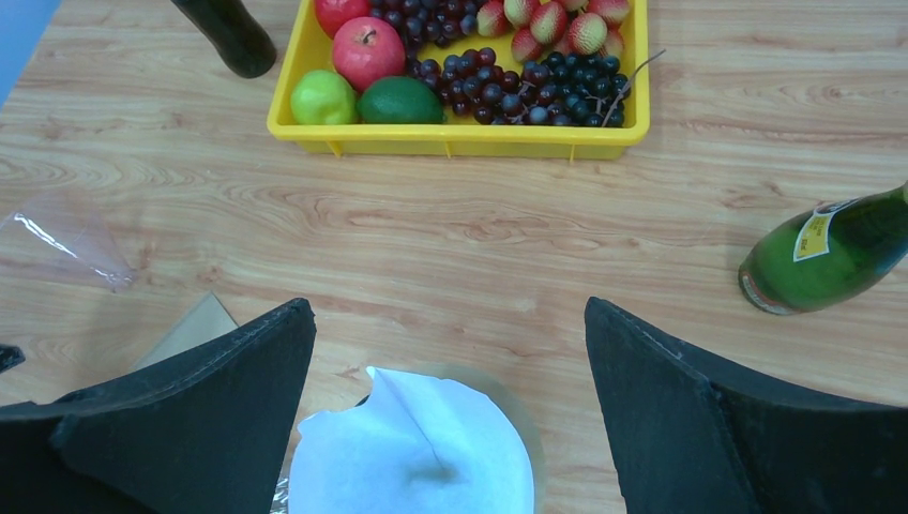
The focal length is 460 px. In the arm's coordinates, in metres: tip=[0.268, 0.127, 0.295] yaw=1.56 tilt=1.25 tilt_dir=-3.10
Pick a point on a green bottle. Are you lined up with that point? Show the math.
Green bottle: pixel (830, 252)
Spot straight below the gripper: (493, 386)
Error right in the image ≈ 0.227 m
Error up in the image ≈ 0.069 m
Image right, in the arm's axes = (cos(yaw), sin(yaw)) = (cos(1.56), sin(1.56)) = (0.011, 1.000)
Image up, in the arm's axes = (-sin(yaw), cos(yaw)) = (-1.000, 0.011)
Move = error right × image right + error up × image up = 0.227 × (0.011, 1.000) + 0.069 × (-1.000, 0.011) = (-0.067, 0.228) m
Target = tip + move = (0.268, 0.127) + (-0.067, 0.228) = (0.201, 0.355) m
Length of the move = √((-0.067)² + 0.228²) = 0.238 m
Lined up (within 0.02 m)? 0.238 ≥ 0.02, so no
